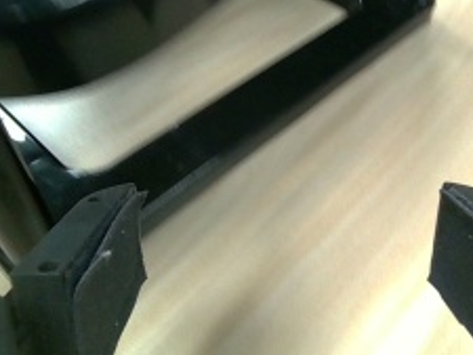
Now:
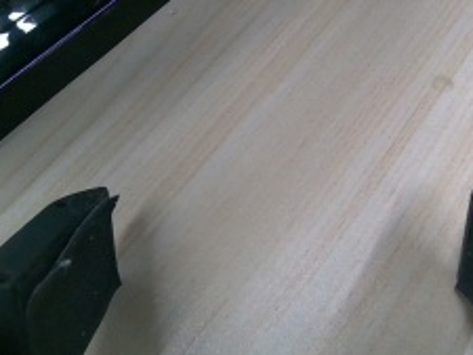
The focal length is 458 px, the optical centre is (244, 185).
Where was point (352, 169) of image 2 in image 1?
[368, 317]
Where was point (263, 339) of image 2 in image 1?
out of view
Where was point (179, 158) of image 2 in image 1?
[244, 291]
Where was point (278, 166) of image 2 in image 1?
[315, 308]
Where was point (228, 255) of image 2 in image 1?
out of view
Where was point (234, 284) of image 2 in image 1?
out of view
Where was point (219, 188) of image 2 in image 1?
[271, 318]
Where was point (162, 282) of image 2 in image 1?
out of view
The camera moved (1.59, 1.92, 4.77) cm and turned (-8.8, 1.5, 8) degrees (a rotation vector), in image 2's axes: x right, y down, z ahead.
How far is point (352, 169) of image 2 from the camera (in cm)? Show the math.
Match in image 1: (368, 317)
Lens distortion: small
Corrected for the turn = (368, 317) rotated by (8.8, -1.5, -8) degrees = (364, 226)
Parallax in y = 226 - 169 = 57 px
Pixels from centre = 226 - 185 = 41 px
Depth = (focal length × move down - pixels from centre × move ahead) / parallax = (458 × 1.92 - 41 × 4.77) / 57 = (879.36 - 195.57) / 57 = 683.79 / 57 = 12.0 cm
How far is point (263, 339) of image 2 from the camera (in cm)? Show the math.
Match in image 1: out of view, so can't triangulate
Depth by eye ≈ 9.7 cm
